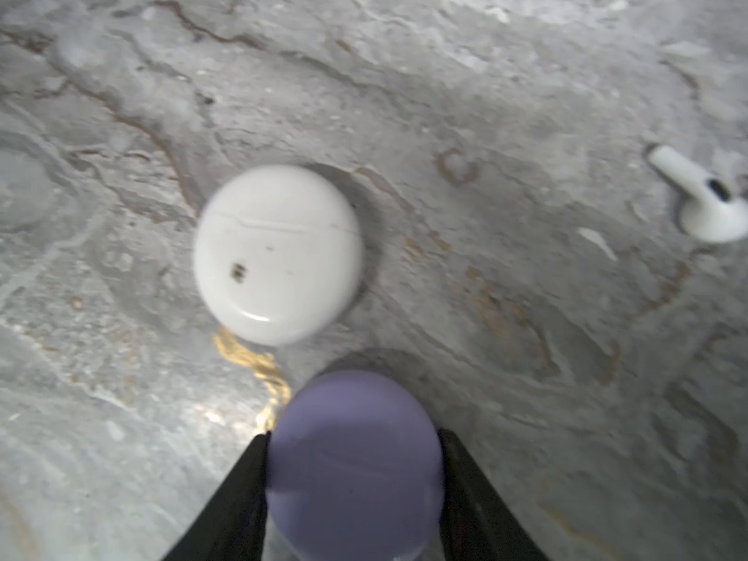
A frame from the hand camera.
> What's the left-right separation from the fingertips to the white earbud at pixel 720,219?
right 10.6cm
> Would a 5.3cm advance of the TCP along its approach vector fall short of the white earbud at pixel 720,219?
no
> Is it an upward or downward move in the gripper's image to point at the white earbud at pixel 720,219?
up
